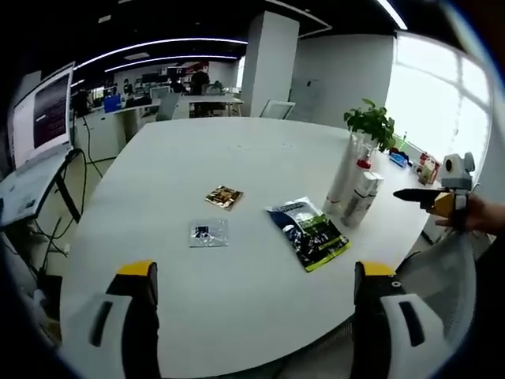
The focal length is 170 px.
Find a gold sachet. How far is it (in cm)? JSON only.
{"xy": [224, 197], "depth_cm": 36.1}
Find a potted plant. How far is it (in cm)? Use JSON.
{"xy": [372, 122], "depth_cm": 75.6}
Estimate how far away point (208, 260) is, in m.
0.231
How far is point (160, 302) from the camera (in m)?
0.158
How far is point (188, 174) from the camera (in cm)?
42.2
